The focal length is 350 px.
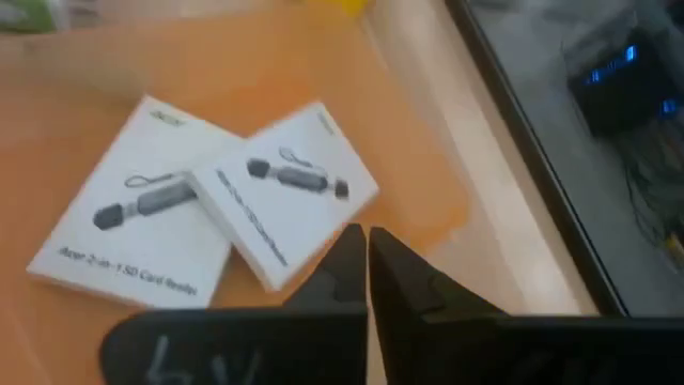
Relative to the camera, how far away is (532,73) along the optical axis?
2372 millimetres

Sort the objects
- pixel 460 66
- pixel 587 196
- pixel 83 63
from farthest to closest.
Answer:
pixel 587 196, pixel 460 66, pixel 83 63

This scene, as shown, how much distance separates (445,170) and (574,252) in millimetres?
185

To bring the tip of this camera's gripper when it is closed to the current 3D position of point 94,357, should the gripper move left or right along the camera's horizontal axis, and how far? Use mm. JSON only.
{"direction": "left", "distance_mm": 36}

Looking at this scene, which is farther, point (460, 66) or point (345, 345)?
point (460, 66)

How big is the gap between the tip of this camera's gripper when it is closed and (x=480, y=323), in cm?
6.8

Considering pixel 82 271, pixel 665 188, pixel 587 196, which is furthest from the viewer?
pixel 665 188

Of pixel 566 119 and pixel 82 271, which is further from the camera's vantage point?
pixel 566 119

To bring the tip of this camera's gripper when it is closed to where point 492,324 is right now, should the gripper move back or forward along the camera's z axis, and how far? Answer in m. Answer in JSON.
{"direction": "back", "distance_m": 0.070}

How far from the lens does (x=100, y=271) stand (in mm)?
176

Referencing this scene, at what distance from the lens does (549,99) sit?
2345 mm

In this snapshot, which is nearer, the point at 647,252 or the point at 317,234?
the point at 317,234

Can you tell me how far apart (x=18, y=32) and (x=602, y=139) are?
308.1cm

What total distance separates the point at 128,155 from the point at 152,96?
5.6 cm

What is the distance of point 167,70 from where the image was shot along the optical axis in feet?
0.81

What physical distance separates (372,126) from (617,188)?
270.3 cm

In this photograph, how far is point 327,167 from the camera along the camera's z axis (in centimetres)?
25.8

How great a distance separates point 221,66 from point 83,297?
0.592 ft

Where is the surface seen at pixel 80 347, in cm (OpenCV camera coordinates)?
(-13.1, 7.8, 17.3)

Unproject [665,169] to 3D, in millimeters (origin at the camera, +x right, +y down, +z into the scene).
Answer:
(2215, -148, 2353)

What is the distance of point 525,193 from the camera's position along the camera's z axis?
389 mm

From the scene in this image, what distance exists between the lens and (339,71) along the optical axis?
32.6 cm

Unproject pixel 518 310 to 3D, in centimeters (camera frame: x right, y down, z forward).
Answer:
(16.5, 11.1, 32.0)

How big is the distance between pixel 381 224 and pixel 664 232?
2966 mm

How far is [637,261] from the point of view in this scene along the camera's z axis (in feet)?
6.91

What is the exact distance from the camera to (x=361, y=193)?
0.883 ft

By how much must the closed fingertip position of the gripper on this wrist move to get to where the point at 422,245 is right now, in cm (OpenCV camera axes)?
(5.9, 2.8, 18.7)
